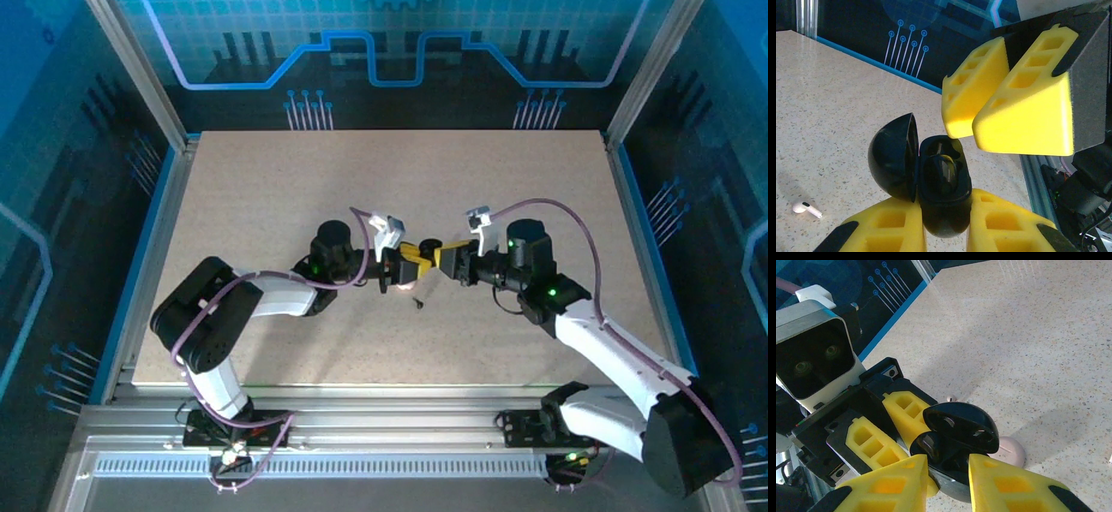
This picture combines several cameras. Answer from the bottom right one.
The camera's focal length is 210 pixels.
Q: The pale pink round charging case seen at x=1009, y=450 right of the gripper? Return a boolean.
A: True
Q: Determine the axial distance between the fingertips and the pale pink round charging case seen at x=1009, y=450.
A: That'd be 125 mm.
